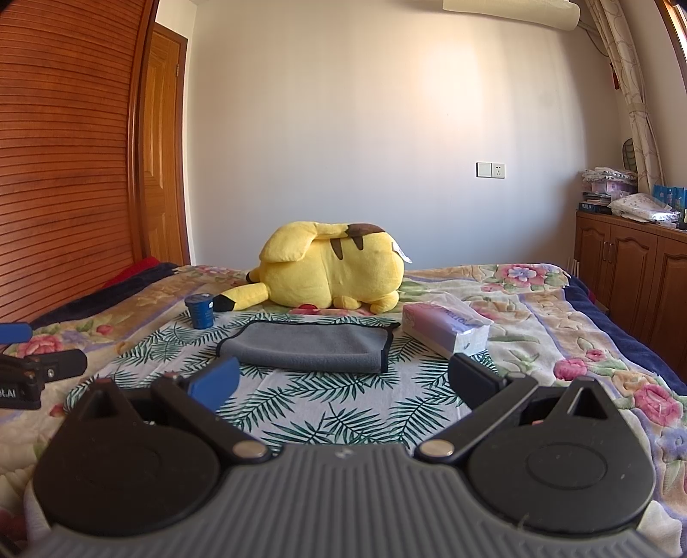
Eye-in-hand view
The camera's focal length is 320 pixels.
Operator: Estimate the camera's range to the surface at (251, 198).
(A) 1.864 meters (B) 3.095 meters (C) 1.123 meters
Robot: (A) 1.864 meters
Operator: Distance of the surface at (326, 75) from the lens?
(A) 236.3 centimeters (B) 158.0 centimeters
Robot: (B) 158.0 centimeters
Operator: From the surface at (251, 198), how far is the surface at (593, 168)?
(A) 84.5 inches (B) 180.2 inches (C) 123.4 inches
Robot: (A) 84.5 inches
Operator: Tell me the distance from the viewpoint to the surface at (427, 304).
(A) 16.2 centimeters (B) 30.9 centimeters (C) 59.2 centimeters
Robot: (C) 59.2 centimeters
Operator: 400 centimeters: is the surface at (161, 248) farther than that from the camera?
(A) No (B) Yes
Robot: (A) No
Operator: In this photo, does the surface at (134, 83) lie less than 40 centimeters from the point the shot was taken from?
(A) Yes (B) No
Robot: (B) No
